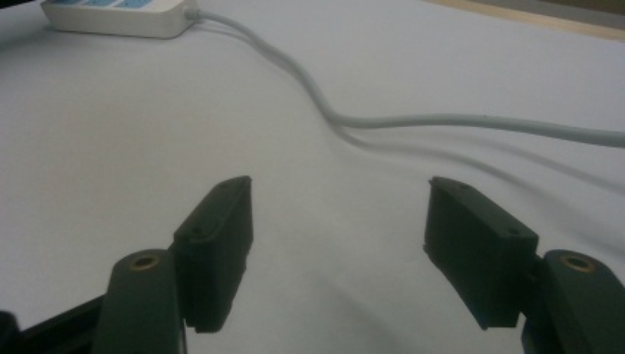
The surface at <388, 295> is how far from the camera (cm)? Return JSON. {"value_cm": 15.3}
Verify: the surface at <283, 210> has smaller depth from the camera than the surface at <67, 123>. Return JSON. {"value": true}
what is distance of the surface at <149, 230> to the camera
In cm, please. Return JSON. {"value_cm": 18.1}
the camera and the surface at <285, 70> more than 71 centimeters apart? Return JSON. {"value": false}
Find the distance between the surface at <613, 241> and the camera. In cm, please. Return JSON. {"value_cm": 17.0}
distance from camera to the surface at <114, 189> (cm)? Return JSON. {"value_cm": 20.2}
